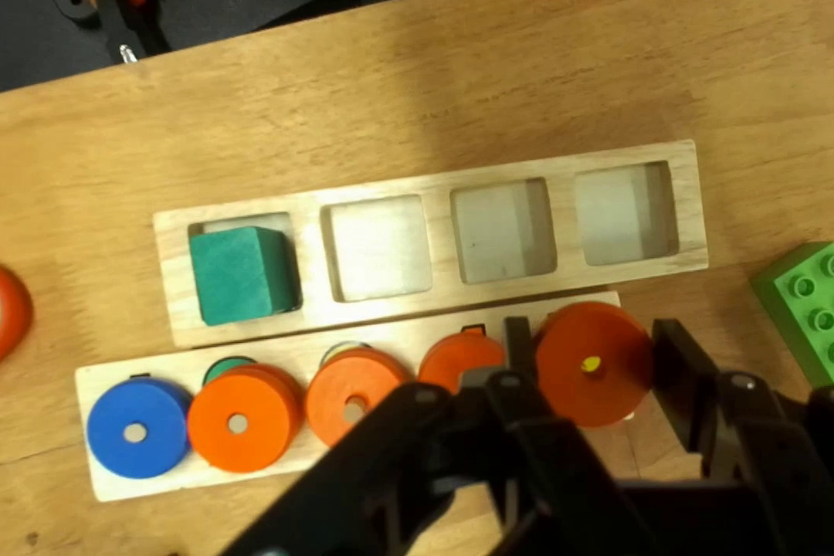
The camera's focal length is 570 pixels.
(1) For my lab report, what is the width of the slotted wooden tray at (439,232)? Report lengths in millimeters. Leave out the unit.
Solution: 53
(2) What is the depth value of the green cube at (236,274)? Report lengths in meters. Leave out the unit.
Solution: 0.19
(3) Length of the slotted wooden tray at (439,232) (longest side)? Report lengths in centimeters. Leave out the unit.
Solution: 21
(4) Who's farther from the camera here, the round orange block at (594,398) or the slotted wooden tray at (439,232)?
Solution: slotted wooden tray
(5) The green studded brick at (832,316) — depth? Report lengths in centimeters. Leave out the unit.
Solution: 22
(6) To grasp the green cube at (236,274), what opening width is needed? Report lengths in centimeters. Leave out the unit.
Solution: 3
